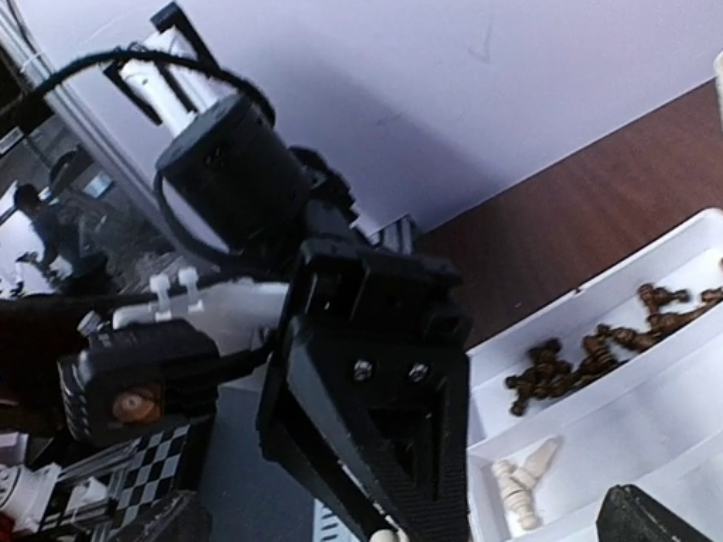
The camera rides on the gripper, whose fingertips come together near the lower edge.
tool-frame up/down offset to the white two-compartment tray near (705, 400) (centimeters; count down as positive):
10.3
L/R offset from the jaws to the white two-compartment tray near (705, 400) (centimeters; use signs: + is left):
-20.7
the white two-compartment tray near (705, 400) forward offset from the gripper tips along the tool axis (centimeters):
15.1
